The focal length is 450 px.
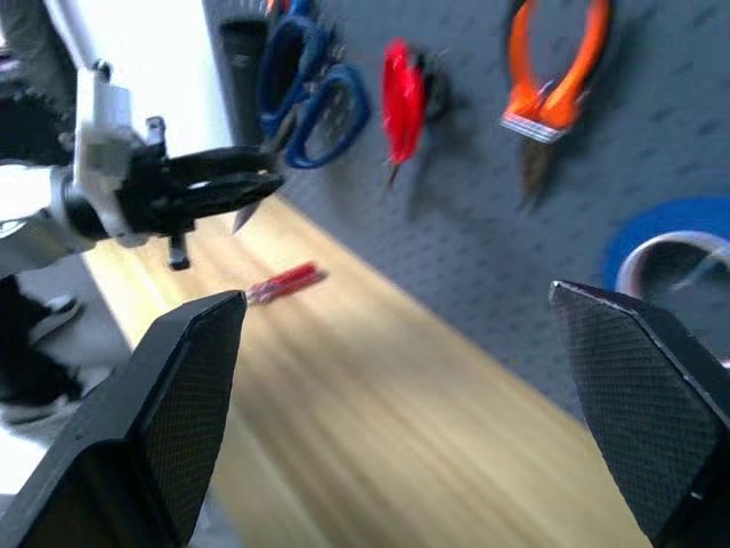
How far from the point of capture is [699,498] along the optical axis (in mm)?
62

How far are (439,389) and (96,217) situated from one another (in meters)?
0.335

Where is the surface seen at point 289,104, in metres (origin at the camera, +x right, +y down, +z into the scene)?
(-0.071, -0.172, 0.458)

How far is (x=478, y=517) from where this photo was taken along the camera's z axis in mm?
349

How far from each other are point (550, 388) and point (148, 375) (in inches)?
16.81

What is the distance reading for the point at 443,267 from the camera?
0.474 m

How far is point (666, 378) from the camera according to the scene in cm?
6.7

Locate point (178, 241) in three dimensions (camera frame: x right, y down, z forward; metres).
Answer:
(-0.144, -0.025, 0.357)

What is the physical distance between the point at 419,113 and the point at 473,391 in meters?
0.265

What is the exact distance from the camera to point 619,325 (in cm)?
7.8

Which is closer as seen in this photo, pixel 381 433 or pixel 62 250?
pixel 62 250

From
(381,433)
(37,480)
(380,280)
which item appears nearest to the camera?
(37,480)

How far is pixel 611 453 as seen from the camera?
0.081 meters

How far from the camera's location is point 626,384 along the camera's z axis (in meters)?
0.076

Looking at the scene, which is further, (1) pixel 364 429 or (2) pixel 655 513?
(1) pixel 364 429

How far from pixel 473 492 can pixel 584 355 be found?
321mm

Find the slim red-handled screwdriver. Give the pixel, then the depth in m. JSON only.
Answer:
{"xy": [285, 281], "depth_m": 0.563}

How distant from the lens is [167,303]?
0.553 meters
